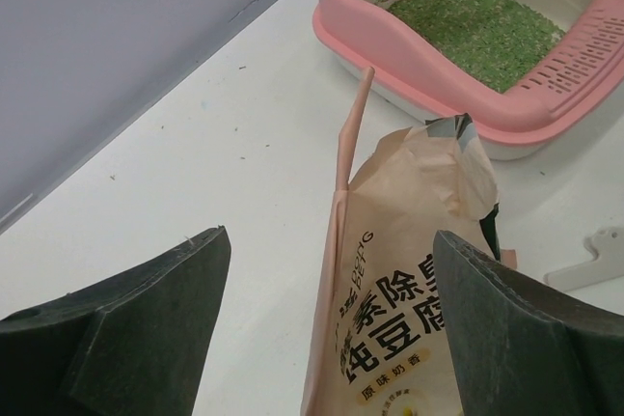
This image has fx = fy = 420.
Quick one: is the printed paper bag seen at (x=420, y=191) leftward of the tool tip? no
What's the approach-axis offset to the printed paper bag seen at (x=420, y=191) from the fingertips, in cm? 6.1
